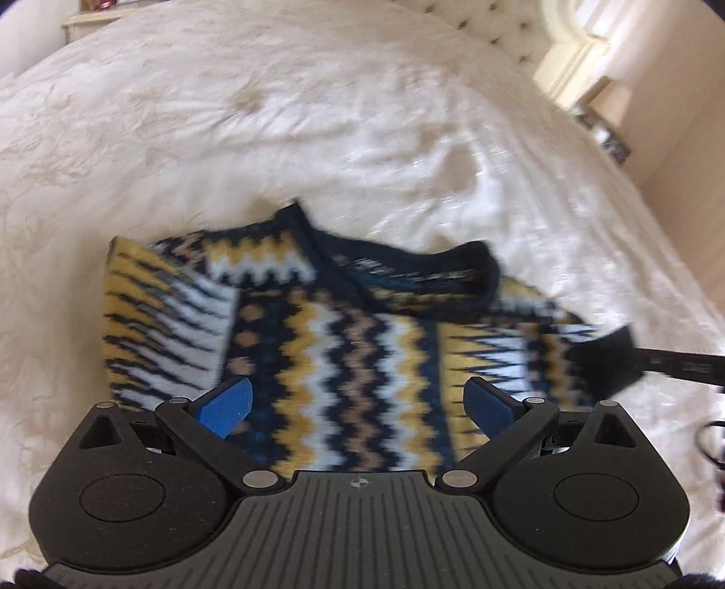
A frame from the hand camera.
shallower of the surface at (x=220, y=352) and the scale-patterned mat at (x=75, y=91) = not visible
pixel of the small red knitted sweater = not visible
can see the knitted sweater = true
